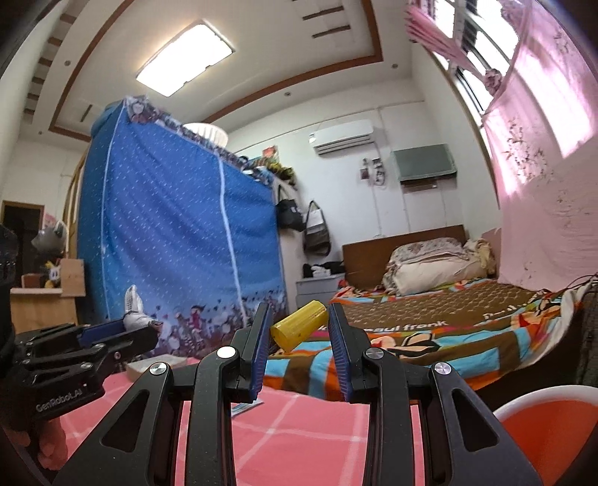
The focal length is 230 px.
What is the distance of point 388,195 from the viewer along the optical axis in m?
2.41

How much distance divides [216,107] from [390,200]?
2.79 metres

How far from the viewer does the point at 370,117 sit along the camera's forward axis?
2504 mm

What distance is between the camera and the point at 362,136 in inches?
94.89

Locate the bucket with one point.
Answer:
(549,430)

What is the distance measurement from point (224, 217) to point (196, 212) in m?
0.24

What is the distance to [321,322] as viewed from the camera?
0.11 m

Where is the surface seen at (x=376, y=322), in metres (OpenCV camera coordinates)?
(0.417, 0.375, 1.102)

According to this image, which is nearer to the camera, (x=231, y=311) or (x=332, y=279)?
(x=231, y=311)

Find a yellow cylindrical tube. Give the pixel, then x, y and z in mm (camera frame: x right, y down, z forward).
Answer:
[299,325], at (1, 36, 104)

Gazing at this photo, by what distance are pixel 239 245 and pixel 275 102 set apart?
8.409ft

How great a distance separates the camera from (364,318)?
123.3 cm

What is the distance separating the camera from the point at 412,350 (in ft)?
1.82

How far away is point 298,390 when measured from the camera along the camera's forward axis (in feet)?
1.72

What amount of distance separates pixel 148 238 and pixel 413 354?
104.6cm

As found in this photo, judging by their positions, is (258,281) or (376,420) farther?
(258,281)

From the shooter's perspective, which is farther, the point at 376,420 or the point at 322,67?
the point at 322,67

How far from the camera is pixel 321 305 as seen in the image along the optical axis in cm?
11.6

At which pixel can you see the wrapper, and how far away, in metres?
(133, 305), 0.152 metres

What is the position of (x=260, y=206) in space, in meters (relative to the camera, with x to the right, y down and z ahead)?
(-0.283, -0.344, 1.790)
